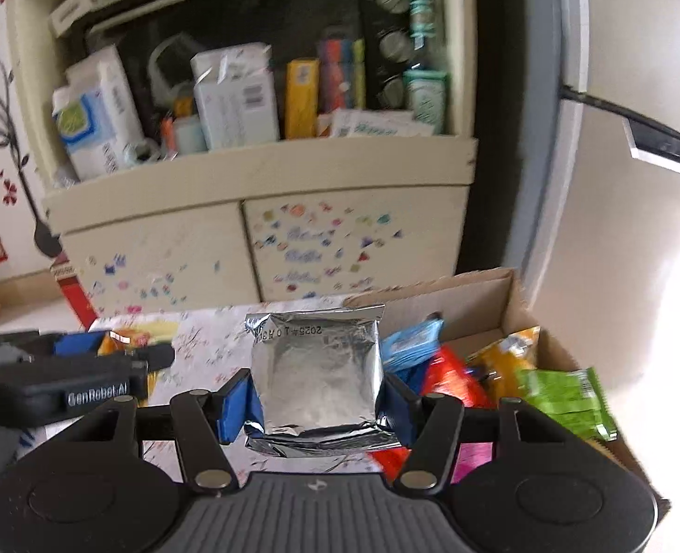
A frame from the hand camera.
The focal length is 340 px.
In this image, the depth of the spot at (462, 140) is roughly 35.8 cm.
In this image, the depth of the spot at (311, 57) is roughly 35.8 cm.
In this image, the depth of the spot at (485, 438) is roughly 8.0 cm.
In this image, the depth of the spot at (74, 102) is roughly 28.2 cm.
In this image, the depth of the spot at (390, 156) is roughly 36.4 cm.
In this image, the depth of the spot at (115, 387) is roughly 13.0 cm.
The z-distance from the camera to the spot at (396, 18) is 33.8 cm.
